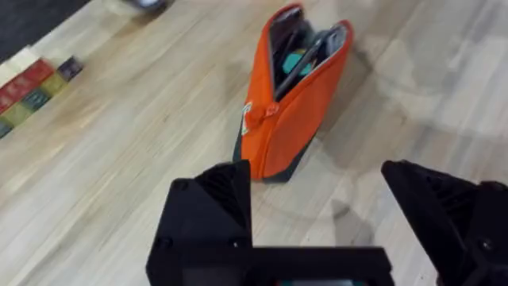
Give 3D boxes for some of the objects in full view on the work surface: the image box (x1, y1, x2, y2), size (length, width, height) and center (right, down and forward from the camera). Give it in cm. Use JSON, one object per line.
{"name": "orange pencil case", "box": [233, 4, 353, 182], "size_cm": [22.1, 9.6, 10.1], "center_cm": [4.5, -6.2, 35.4]}
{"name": "colorful toy block", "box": [40, 72, 67, 97], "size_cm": [2.9, 0.9, 2.4], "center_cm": [-28.0, -8.1, 40.5]}
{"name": "colorful toy block", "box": [57, 56, 83, 82], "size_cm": [3.2, 0.9, 2.4], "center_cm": [-26.3, -10.6, 41.7]}

